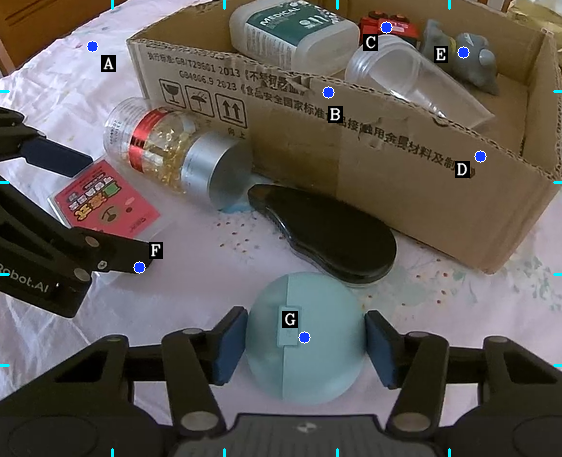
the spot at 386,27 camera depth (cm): 26.5
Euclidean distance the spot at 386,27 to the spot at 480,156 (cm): 20.6
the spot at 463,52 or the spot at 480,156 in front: spot at 480,156
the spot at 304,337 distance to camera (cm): 12.6
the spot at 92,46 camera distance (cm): 36.2
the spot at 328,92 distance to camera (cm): 14.3
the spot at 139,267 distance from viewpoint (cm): 17.1
